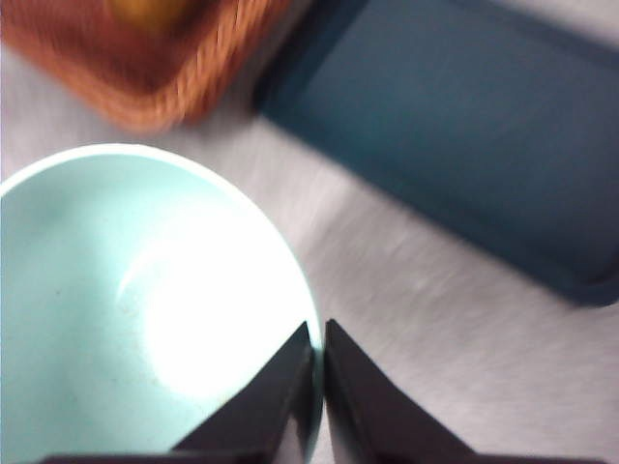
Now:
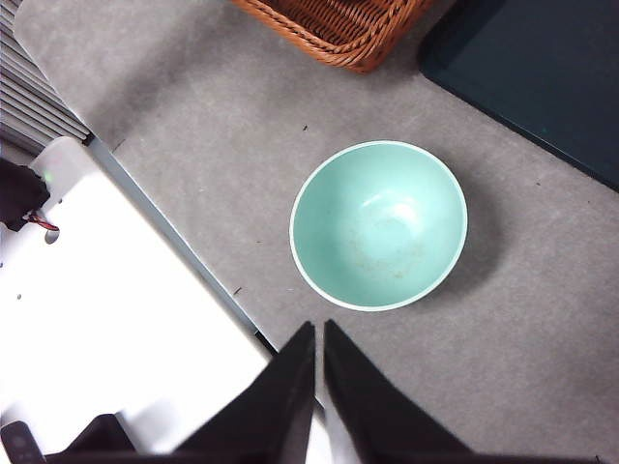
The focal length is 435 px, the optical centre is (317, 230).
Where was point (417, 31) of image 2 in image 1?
[252, 61]
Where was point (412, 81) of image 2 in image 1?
[251, 127]
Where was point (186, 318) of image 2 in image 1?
out of view
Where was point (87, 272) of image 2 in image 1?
out of view
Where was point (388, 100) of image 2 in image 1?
[226, 149]
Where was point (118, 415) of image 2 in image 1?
out of view
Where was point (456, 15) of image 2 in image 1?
[294, 42]
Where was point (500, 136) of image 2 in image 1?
[355, 191]
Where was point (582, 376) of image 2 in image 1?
out of view
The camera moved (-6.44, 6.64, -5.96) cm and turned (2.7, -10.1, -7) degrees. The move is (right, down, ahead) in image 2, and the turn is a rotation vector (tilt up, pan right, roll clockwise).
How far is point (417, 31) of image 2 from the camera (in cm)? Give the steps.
Same point in image 1: (252, 61)
Lens distortion: small
With the camera's turn undone = (252, 61) rotated by (-2.7, 10.1, 7) degrees = (349, 83)
Shift in x = 349 - 417 = -68 px
Pixels from centre = 349 - 317 = 32 px
Depth = (focal length · move right - pixels from centre · move ahead) / shift = (435 · (-6.44) - 32 · (-5.96)) / (-68) = (-2801.4 - (-190.72)) / (-68) = -2610.68 / (-68) = 38.4 cm
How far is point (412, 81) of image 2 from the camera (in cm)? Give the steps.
Same point in image 1: (251, 127)
Lens distortion: small
With the camera's turn undone = (251, 127) rotated by (-2.7, 10.1, 7) degrees = (340, 147)
Shift in x = 340 - 412 = -72 px
Pixels from centre = 340 - 317 = 23 px
Depth = (focal length · move right - pixels from centre · move ahead) / shift = (435 · (-6.44) - 23 · (-5.96)) / (-72) = (-2801.4 - (-137.08)) / (-72) = -2664.32 / (-72) = 37.0 cm
